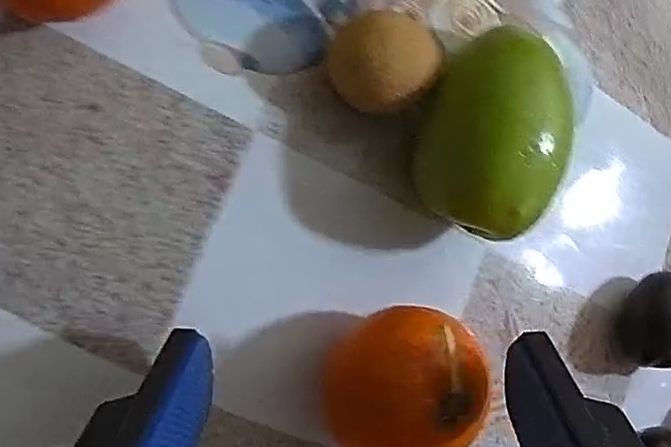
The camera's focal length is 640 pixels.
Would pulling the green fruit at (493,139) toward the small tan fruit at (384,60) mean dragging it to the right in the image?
no

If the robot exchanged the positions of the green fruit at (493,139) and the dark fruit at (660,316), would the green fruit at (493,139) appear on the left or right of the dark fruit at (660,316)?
right

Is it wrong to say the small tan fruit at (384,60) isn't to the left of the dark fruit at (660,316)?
yes

